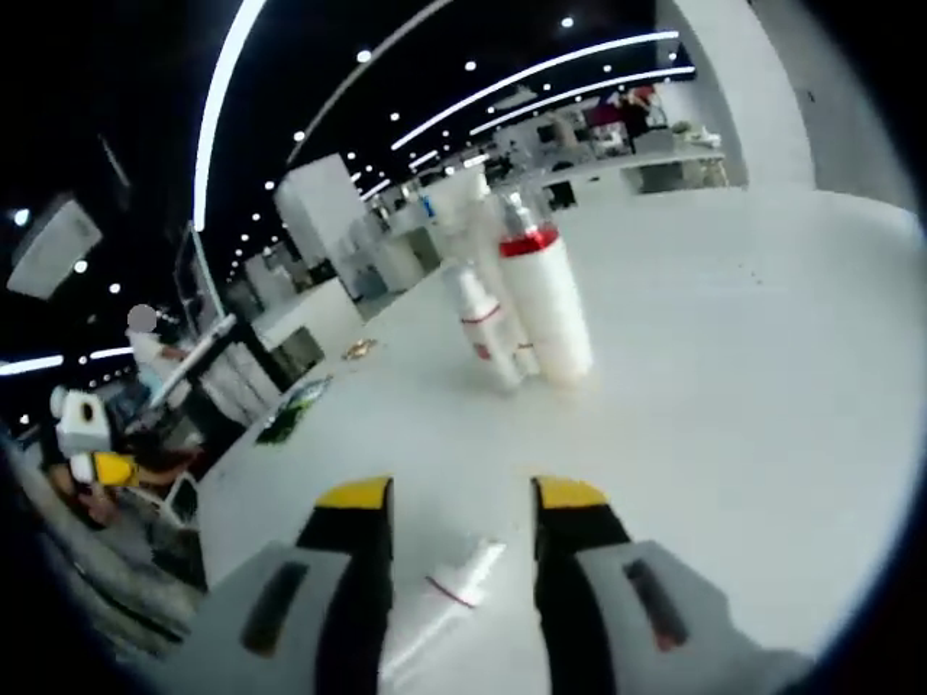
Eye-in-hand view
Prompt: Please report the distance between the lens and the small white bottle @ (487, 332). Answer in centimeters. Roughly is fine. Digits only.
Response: 23

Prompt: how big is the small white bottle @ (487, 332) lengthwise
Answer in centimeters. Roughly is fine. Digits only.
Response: 11

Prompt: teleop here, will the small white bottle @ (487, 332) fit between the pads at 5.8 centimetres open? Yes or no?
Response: yes

